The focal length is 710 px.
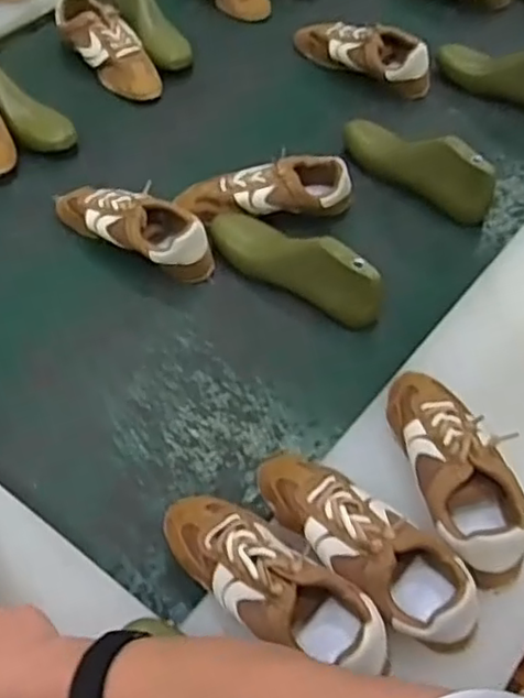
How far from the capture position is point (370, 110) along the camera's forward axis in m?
1.222

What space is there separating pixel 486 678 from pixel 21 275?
695mm

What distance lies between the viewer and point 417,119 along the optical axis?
4.050 ft

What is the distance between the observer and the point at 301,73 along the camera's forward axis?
1.190 metres

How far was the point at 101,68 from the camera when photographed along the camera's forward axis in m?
1.143

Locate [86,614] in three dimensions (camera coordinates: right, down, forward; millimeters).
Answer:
(-156, 237, 603)

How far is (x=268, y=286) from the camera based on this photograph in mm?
907

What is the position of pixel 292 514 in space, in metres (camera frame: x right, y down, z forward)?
(0.027, 0.150, 0.629)

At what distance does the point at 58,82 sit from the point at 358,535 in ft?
2.930

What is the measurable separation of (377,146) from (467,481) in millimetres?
563

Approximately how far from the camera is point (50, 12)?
4.009 feet

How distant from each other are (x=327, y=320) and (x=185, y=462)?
26.7cm

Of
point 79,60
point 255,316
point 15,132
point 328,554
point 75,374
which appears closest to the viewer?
point 328,554

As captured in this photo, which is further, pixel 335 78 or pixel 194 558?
pixel 335 78

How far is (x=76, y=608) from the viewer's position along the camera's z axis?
60.6cm

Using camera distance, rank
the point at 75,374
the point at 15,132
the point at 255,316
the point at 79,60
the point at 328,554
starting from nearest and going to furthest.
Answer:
the point at 328,554
the point at 75,374
the point at 255,316
the point at 15,132
the point at 79,60

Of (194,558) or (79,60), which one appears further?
(79,60)

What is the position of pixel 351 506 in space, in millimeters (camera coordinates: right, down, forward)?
(78, 140, 617)

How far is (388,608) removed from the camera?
1.859 feet

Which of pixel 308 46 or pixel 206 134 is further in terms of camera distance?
pixel 308 46

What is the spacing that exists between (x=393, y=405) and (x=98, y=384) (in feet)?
1.052

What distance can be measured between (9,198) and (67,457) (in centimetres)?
42.0

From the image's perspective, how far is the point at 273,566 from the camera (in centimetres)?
56.1
